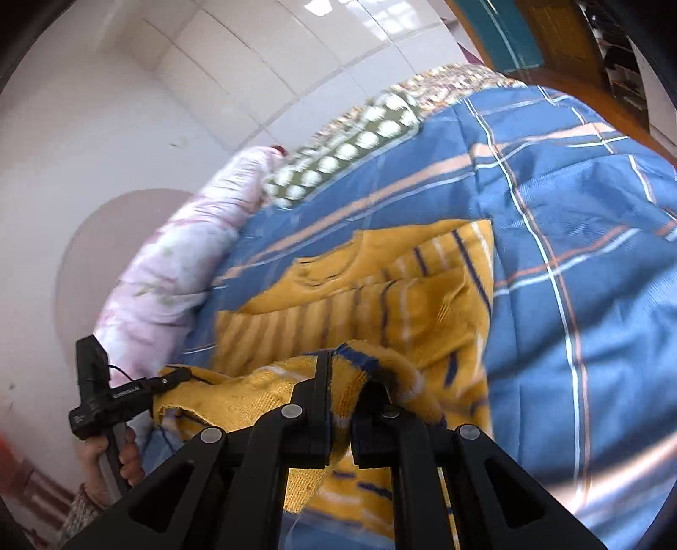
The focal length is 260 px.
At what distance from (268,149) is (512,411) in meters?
1.41

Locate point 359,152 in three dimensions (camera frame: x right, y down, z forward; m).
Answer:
(0.054, -0.294, 0.496)

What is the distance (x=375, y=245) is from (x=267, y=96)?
2.10 meters

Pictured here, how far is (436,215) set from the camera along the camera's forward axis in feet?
0.94

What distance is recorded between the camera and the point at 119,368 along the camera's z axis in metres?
0.42

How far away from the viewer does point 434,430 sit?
0.07 m

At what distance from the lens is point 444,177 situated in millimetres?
313

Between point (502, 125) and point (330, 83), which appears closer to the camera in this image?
point (502, 125)

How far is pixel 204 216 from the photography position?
0.70m

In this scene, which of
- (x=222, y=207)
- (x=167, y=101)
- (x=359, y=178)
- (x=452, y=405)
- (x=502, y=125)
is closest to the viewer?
(x=452, y=405)

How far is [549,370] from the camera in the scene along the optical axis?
0.397 ft

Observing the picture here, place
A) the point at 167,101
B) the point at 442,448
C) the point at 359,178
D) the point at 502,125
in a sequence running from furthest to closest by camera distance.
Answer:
the point at 167,101 → the point at 359,178 → the point at 502,125 → the point at 442,448

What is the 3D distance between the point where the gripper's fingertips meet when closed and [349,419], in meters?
0.05

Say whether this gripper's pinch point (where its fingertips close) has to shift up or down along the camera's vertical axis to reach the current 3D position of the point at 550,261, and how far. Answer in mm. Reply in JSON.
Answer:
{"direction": "up", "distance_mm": 61}

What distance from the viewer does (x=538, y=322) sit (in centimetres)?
14.9

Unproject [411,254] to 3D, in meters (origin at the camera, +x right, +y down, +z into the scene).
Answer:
(0.078, -0.037, 0.257)

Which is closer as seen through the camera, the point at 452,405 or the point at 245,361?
the point at 452,405

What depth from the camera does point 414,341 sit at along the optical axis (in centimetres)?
20.0

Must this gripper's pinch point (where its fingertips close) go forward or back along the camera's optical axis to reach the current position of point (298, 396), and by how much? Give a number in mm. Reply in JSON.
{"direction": "back", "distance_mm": 41}

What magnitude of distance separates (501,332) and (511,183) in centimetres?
18.4

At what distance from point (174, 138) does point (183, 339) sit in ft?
6.42

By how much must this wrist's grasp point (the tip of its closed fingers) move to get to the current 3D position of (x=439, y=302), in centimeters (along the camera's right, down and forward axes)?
(8.5, -2.7, 7.2)

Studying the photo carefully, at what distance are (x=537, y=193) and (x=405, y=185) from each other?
0.20 metres

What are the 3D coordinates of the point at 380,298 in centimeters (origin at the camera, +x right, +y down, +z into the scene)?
(4.4, 0.6, 24.3)

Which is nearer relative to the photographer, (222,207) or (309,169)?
(309,169)

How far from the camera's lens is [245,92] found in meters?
1.59

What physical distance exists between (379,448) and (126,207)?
1884 millimetres
